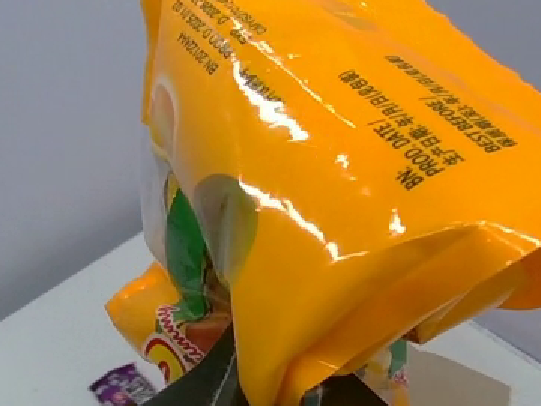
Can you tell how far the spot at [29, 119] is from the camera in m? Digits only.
0.781
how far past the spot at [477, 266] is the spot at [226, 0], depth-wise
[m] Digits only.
0.059
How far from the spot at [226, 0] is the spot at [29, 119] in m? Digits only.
0.712
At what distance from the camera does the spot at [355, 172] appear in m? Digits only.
0.091
